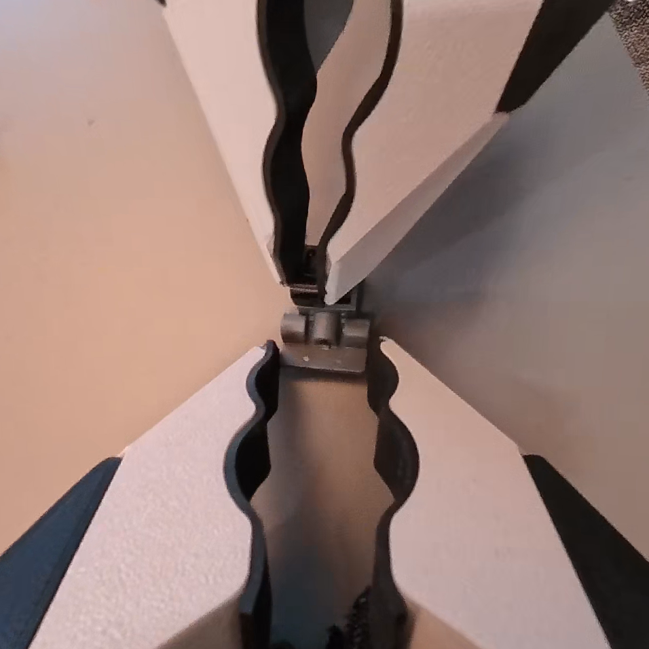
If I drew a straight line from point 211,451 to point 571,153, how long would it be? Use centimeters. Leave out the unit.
14.3
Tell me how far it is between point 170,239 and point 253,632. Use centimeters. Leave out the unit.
12.9
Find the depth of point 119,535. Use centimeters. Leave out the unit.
7.5
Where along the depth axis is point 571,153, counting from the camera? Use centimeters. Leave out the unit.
17.3
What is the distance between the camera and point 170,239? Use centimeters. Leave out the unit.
17.2
